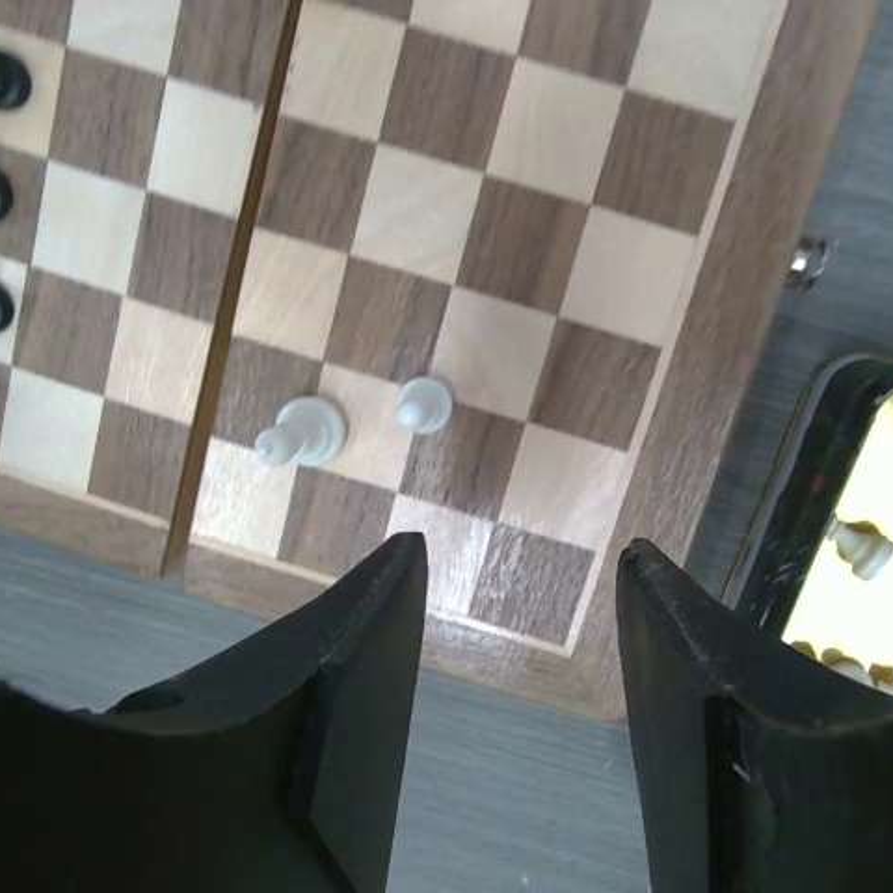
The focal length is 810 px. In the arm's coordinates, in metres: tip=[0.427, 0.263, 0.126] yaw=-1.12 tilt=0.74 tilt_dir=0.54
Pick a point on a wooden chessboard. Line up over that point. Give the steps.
Wooden chessboard: at (538, 181)
Going straight down, the gripper lands at: (543, 481)
Gap right in the picture ≈ -0.001 m
Gap up in the picture ≈ 0.082 m
Picture right, in the arm's axes = (cos(yaw), sin(yaw)) = (cos(-1.12), sin(-1.12)) = (0.436, -0.900)
Picture up, in the arm's axes = (-sin(yaw), cos(yaw)) = (0.900, 0.436)
Move = gap right * picture right + gap up * picture up = -0.001 * (0.436, -0.900) + 0.082 * (0.900, 0.436) = (0.073, 0.037) m
Goal = tip + move = (0.427, 0.263) + (0.073, 0.037) = (0.500, 0.300) m
Distance to move = sqrt(0.073^2 + 0.037^2) = 0.082 m
Lined up already (within 0.02 m)? 0.082 >= 0.02, so no
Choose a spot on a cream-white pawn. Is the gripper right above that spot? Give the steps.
Cream-white pawn: at (307, 436)
Going straight down, the gripper lands at: (543, 481)
Gap right in the picture ≈ -0.065 m
Gap up in the picture ≈ 0.013 m
Picture right, in the arm's axes = (cos(yaw), sin(yaw)) = (cos(-1.12), sin(-1.12)) = (0.436, -0.900)
Picture up, in the arm's axes = (-sin(yaw), cos(yaw)) = (0.900, 0.436)
Move = gap right * picture right + gap up * picture up = -0.065 * (0.436, -0.900) + 0.013 * (0.900, 0.436) = (-0.017, 0.064) m
Goal = tip + move = (0.427, 0.263) + (-0.017, 0.064) = (0.410, 0.327) m
Distance to move = sqrt((-0.017)^2 + 0.064^2) = 0.066 m
Lined up (within 0.02 m)? 0.066 >= 0.02, so no
